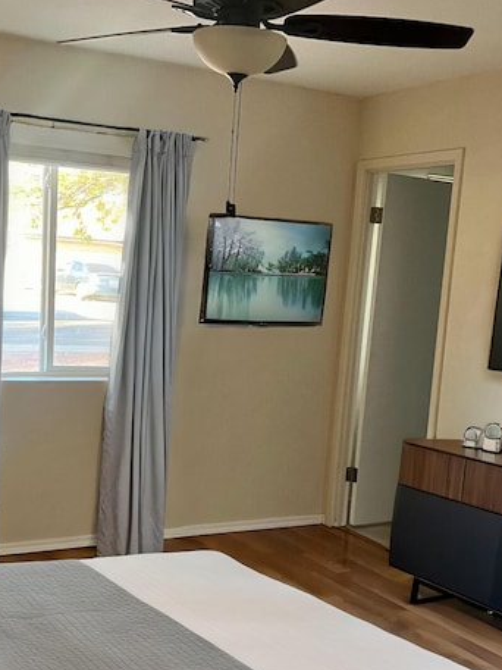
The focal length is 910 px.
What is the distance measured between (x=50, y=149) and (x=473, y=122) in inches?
87.5

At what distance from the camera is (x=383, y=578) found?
4.90 m

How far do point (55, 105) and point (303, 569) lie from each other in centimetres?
277

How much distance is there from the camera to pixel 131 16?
4160mm

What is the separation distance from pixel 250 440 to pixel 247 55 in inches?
122

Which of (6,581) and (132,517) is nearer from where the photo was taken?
(6,581)

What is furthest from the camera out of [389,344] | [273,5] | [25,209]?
[389,344]

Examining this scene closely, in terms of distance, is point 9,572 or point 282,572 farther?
point 282,572

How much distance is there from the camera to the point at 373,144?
570 cm

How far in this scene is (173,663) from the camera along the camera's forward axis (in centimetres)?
240

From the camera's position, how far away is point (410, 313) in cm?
597

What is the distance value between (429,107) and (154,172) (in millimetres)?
1591

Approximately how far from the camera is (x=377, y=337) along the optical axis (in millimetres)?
5839

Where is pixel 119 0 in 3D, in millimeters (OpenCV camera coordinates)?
(-553, -1381, 3939)

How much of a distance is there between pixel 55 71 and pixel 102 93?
0.27 meters

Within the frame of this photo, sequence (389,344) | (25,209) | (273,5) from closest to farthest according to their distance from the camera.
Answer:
(273,5), (25,209), (389,344)

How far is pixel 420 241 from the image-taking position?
598 centimetres

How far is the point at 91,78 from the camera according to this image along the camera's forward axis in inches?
191

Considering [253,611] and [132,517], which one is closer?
[253,611]

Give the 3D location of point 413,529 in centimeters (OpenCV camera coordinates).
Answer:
(81, 98, 455)

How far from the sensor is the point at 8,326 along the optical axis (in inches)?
188

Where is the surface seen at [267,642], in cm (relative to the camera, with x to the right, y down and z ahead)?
(5, 92, 265)

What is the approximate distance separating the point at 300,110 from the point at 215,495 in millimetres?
2336
